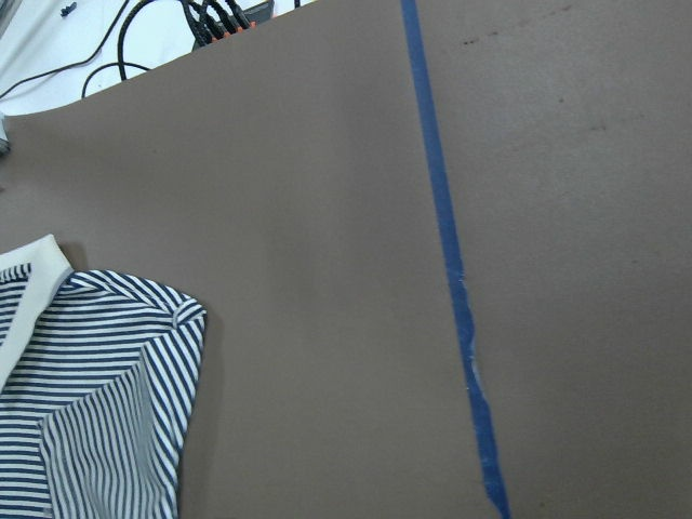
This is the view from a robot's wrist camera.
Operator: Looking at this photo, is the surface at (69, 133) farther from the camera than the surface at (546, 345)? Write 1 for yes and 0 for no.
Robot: 1
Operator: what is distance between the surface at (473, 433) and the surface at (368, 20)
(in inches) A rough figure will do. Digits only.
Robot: 11
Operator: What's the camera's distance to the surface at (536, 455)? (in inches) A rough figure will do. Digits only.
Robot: 10
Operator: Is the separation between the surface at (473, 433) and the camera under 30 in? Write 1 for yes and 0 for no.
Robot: 1
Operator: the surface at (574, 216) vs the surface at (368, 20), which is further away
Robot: surface at (368, 20)
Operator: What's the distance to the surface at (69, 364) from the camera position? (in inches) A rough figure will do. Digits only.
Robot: 16
